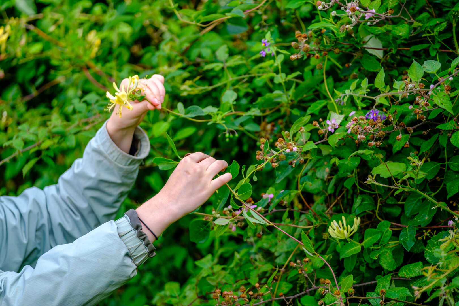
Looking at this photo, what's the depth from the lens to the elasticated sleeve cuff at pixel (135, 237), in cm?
approx. 64.1 centimeters
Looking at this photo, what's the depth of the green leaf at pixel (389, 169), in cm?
approx. 61.8 centimeters
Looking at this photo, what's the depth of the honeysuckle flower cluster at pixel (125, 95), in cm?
approx. 67.7 centimeters
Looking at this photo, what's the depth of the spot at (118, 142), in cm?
approx. 87.8 centimeters
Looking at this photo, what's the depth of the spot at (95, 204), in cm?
approx. 88.6 centimeters
